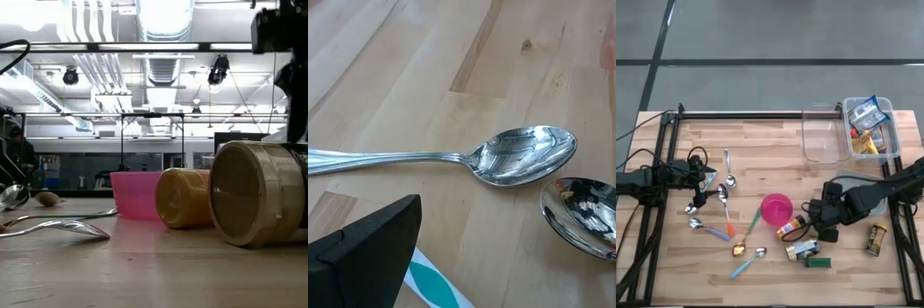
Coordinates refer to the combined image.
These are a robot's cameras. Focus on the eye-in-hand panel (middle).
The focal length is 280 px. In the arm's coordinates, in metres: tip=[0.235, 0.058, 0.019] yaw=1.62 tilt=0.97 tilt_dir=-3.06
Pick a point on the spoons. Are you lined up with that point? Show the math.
Spoons: at (518, 156)
Spot straight below the gripper: (518, 237)
Error right in the image ≈ 0.001 m
Error up in the image ≈ 0.041 m
Image right, in the arm's axes = (cos(yaw), sin(yaw)) = (cos(1.62), sin(1.62)) = (-0.049, 0.999)
Image up, in the arm's axes = (-sin(yaw), cos(yaw)) = (-0.999, -0.049)
Move = error right × image right + error up × image up = 0.001 × (-0.049, 0.999) + 0.041 × (-0.999, -0.049) = (-0.041, -0.001) m
New position = tip + move = (0.235, 0.058) + (-0.041, -0.001) = (0.194, 0.057) m
Length of the move = √((-0.041)² + (-0.001)²) = 0.041 m
Lined up (within 0.02 m)? 0.041 ≥ 0.02, so no
